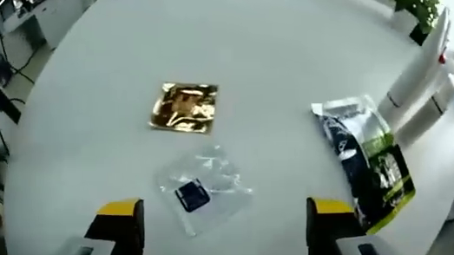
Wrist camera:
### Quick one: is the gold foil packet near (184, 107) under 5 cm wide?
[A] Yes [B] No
[B] No

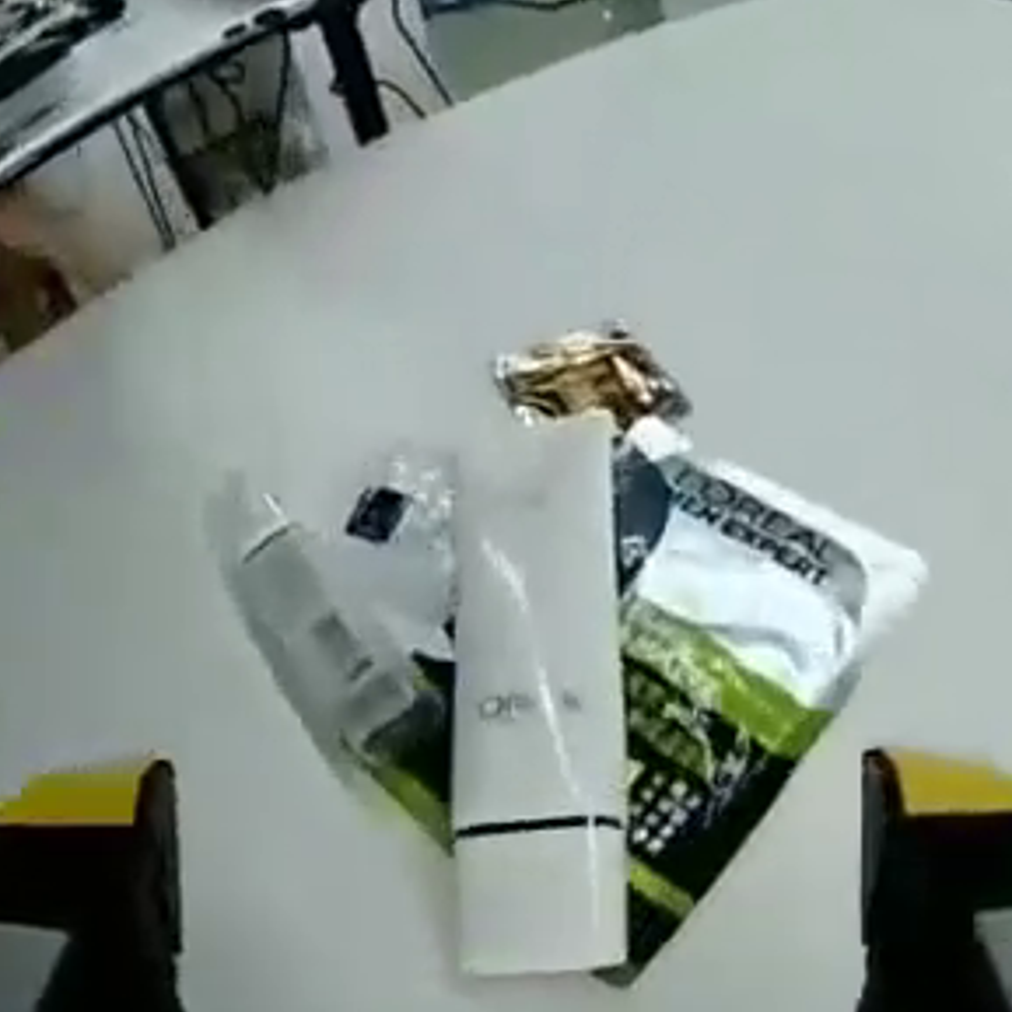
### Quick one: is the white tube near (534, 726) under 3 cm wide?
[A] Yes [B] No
[B] No

